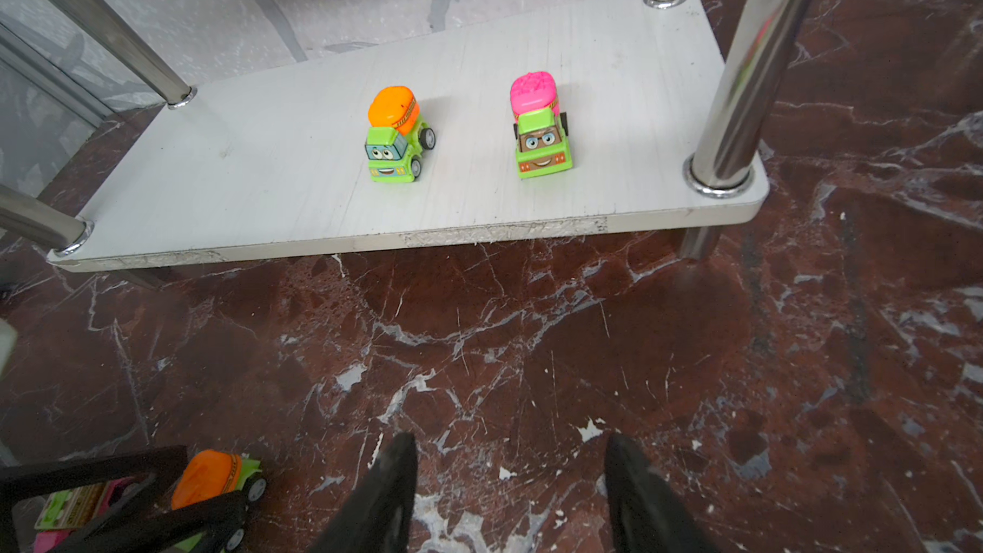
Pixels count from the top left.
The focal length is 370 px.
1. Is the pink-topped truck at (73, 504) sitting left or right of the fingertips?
left
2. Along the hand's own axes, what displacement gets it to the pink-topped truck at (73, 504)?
24.8 cm left; 13.4 cm down; 6.5 cm forward
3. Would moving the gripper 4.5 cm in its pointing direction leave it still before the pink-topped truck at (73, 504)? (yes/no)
Yes
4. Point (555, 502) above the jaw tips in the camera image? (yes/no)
No
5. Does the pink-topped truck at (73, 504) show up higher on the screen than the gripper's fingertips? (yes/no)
No
